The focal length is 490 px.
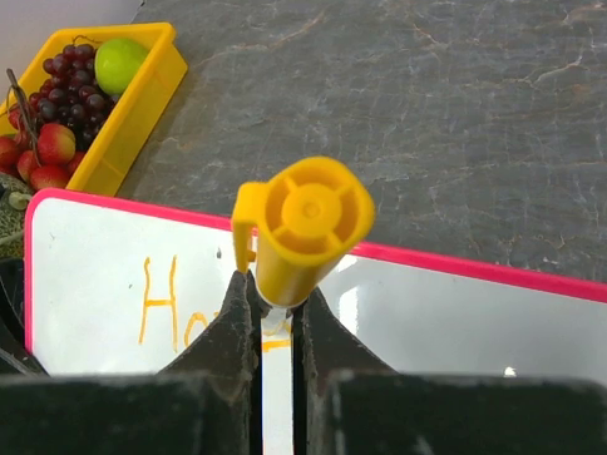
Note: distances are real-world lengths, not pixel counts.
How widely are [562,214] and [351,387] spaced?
37.5cm

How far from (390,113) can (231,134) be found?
17.4 cm

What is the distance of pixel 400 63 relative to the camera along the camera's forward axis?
0.48 metres

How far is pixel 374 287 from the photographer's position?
0.622 feet

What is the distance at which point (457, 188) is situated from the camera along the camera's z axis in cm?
40.0

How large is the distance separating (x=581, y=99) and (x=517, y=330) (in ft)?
1.00

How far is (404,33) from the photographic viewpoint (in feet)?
1.65

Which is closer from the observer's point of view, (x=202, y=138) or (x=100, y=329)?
(x=100, y=329)

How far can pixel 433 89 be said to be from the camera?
17.89 inches

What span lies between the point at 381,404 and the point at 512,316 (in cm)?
15.3

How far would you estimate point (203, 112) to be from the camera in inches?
22.26

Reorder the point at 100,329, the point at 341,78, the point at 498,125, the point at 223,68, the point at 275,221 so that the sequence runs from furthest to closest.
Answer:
the point at 223,68 → the point at 341,78 → the point at 498,125 → the point at 100,329 → the point at 275,221

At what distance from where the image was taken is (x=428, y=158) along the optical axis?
16.67 inches

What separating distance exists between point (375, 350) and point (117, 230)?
14.5cm

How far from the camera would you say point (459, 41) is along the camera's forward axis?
0.47m

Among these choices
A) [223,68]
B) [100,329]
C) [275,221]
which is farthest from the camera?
[223,68]

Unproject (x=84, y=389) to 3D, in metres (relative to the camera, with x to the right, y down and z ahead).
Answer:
(-0.015, 0.011, 0.032)

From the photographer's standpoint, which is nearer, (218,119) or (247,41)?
(218,119)

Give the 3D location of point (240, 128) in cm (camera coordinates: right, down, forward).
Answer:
(-6.9, -10.8, 52.9)

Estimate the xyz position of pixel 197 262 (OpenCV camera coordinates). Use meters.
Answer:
(-0.050, 0.016, 0.229)

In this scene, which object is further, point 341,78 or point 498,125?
point 341,78

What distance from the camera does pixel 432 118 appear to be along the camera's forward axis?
0.44 m

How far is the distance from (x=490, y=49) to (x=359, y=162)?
0.16 meters
